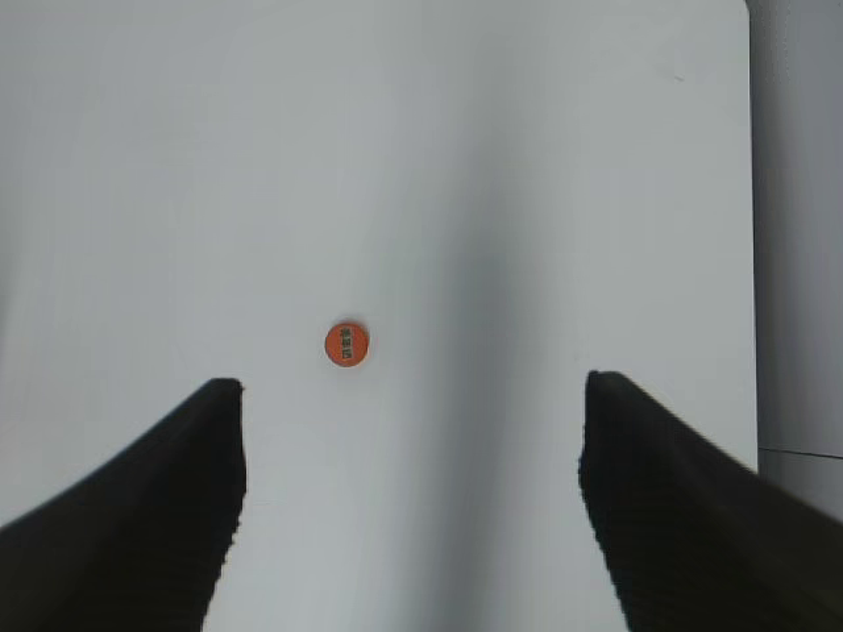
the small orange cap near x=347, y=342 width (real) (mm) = 28
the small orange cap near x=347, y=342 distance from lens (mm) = 428
